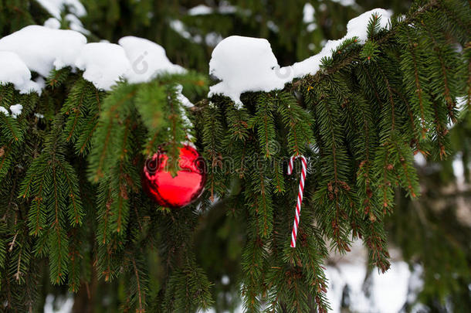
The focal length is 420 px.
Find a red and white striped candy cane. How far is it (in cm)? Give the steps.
Location: (298, 195)
Endpoints: (295, 246), (299, 155)
Apparent span = √((299 - 295)² + (246 - 155)²) = 91 px
Real span ≈ 12.2 cm
Distance = focal length × real span / apparent span = 420 × 12.2 / 91 = 56.3 cm
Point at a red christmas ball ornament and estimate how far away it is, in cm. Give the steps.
Location: (177, 183)
Endpoints: (144, 188), (205, 168)
Apparent span = √((205 - 144)² + (188 - 168)²) = 64 px
Real span ≈ 8.4 cm
Distance = focal length × real span / apparent span = 420 × 8.4 / 64 = 55.1 cm
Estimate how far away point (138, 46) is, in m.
0.71
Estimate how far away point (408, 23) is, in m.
0.55
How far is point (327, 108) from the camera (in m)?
0.57
